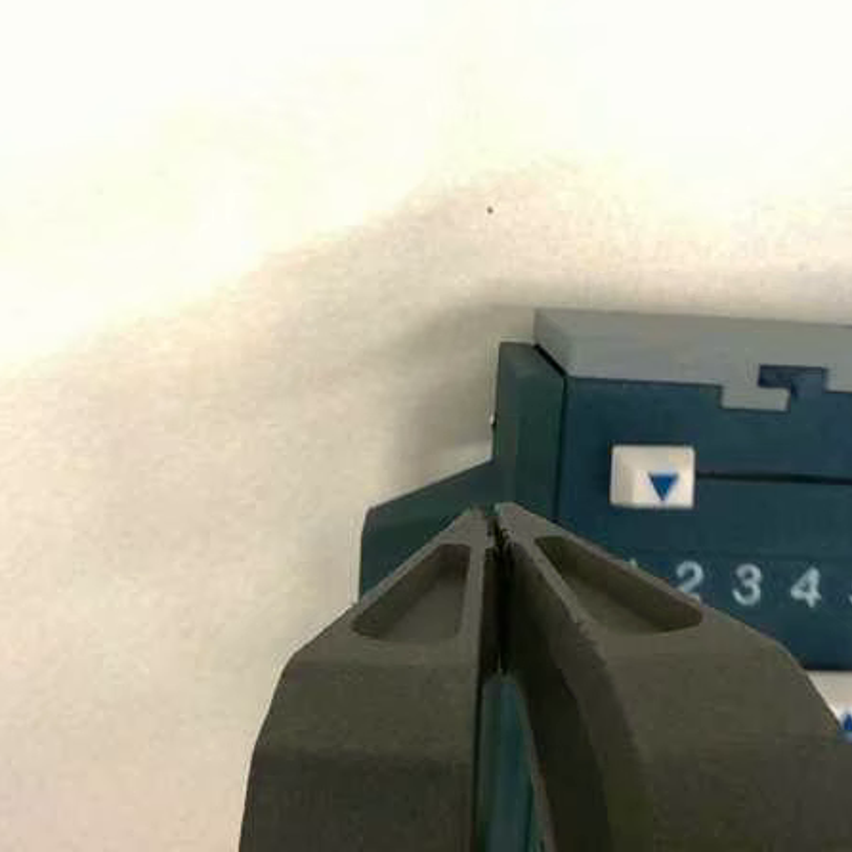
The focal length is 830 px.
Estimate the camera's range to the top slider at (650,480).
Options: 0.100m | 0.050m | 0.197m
0.197m
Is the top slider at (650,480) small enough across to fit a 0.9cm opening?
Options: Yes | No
No
